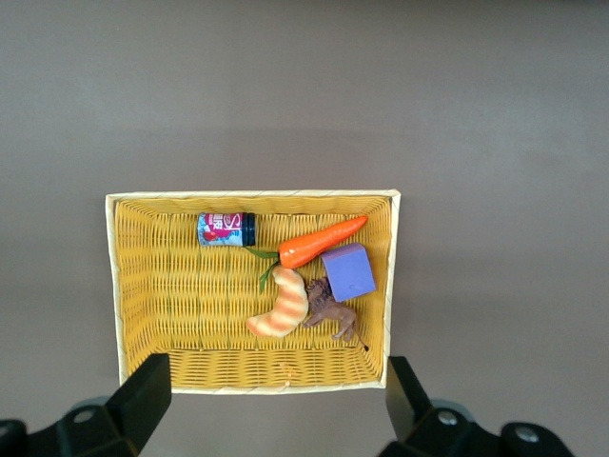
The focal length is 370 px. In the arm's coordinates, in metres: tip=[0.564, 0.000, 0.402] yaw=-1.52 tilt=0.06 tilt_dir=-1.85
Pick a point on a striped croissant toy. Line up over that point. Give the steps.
Striped croissant toy: pixel (290, 308)
Spot straight below the gripper: (283, 234)
Offset right in the image ≈ 0.009 m
Offset up in the image ≈ -0.105 m
Image right, in the arm's axes = (cos(yaw), sin(yaw)) = (cos(-1.52), sin(-1.52)) = (0.051, -0.999)
Image up, in the arm's axes = (-sin(yaw), cos(yaw)) = (0.999, 0.051)
Move = offset right × image right + offset up × image up = 0.009 × (0.051, -0.999) + (-0.105) × (0.999, 0.051) = (-0.104, -0.014) m
Goal = tip + move = (0.564, 0.000) + (-0.104, -0.014) = (0.460, -0.014) m
Distance to move = √((-0.104)² + (-0.014)²) = 0.105 m
Lined up already (within 0.02 m)? 0.105 ≥ 0.02, so no
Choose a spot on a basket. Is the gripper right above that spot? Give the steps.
Basket: pixel (186, 295)
Spot straight below the gripper: (283, 234)
Offset right in the image ≈ -0.150 m
Offset up in the image ≈ -0.092 m
Image right, in the arm's axes = (cos(yaw), sin(yaw)) = (cos(-1.52), sin(-1.52)) = (0.051, -0.999)
Image up, in the arm's axes = (-sin(yaw), cos(yaw)) = (0.999, 0.051)
Move = offset right × image right + offset up × image up = -0.150 × (0.051, -0.999) + (-0.092) × (0.999, 0.051) = (-0.100, 0.145) m
Goal = tip + move = (0.564, 0.000) + (-0.100, 0.145) = (0.464, 0.145) m
Distance to move = √((-0.100)² + 0.145²) = 0.176 m
Lined up (within 0.02 m)? 0.176 ≥ 0.02, so no
